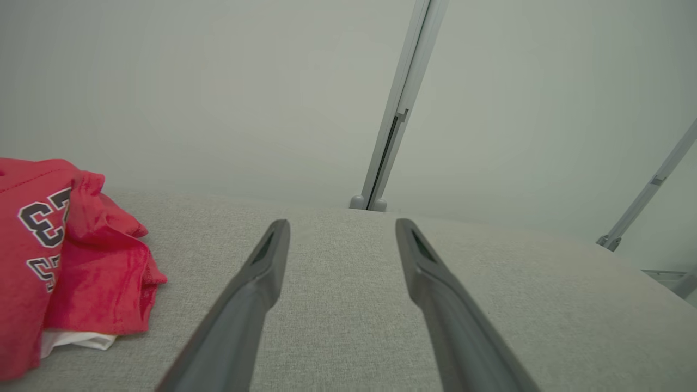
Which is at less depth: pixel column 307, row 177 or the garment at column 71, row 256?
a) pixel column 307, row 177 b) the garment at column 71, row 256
b) the garment at column 71, row 256
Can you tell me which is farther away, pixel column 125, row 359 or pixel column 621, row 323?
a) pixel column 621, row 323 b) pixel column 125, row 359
a) pixel column 621, row 323
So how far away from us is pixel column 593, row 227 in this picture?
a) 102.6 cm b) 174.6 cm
a) 102.6 cm
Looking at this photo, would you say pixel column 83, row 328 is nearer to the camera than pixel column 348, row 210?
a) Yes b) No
a) Yes
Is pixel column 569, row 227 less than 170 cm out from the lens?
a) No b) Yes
b) Yes
